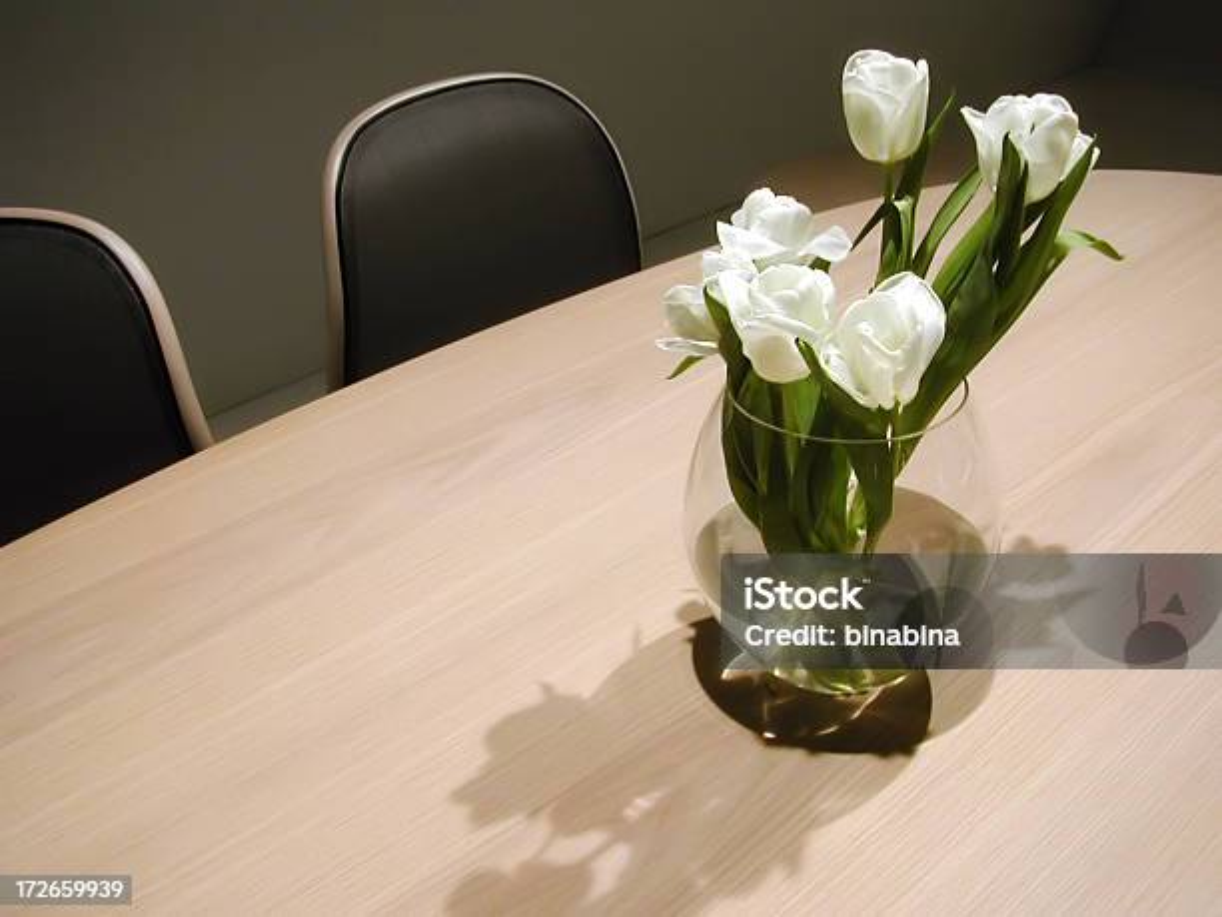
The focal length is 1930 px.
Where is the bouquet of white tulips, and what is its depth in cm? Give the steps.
Location: (891, 322)
Endpoints: (739, 506), (1039, 94)
Span in the image = sqrt((1039 - 739)^2 + (506 - 94)^2) = 510 px
Actual span: about 34.1 cm
Depth = focal length * actual span / span in the image = 1930 * 34.1 / 510 = 129.0 cm
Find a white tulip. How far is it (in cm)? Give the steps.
Location: (885, 342)
Endpoints: (849, 392), (927, 284)
Span in the image = sqrt((927 - 849)^2 + (392 - 284)^2) = 133 px
Actual span: about 8.3 cm
Depth = focal length * actual span / span in the image = 1930 * 8.3 / 133 = 120.4 cm
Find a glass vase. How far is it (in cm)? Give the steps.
Location: (911, 530)
Endpoints: (687, 530), (995, 502)
Span in the image = sqrt((995 - 687)^2 + (530 - 502)^2) = 309 px
Actual span: about 21.6 cm
Depth = focal length * actual span / span in the image = 1930 * 21.6 / 309 = 134.9 cm
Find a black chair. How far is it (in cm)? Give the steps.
Location: (468, 214)
Endpoints: (328, 294), (608, 138)
Span in the image = sqrt((608 - 328)^2 + (294 - 138)^2) = 321 px
Actual span: about 35.5 cm
Depth = focal length * actual span / span in the image = 1930 * 35.5 / 321 = 213.4 cm
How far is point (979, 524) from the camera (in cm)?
136.6
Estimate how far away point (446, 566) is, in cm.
157.4
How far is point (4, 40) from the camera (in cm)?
287.3
